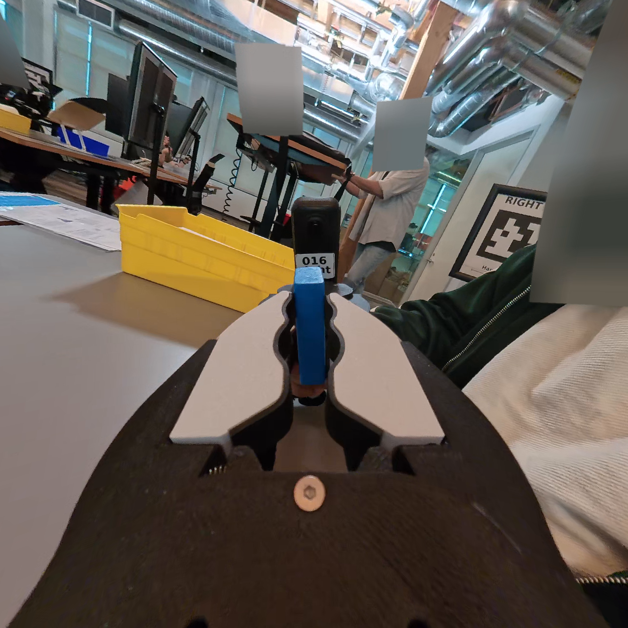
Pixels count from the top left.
Question: depth from camera for the yellow bin at pixel (190, 258)
Use inches.
Answer: 15.9 in

Question: depth from camera for pixel (261, 307)
Use inches.
Answer: 4.4 in

Question: depth from camera for the grey table at pixel (85, 340)
Use inches.
Answer: 10.3 in

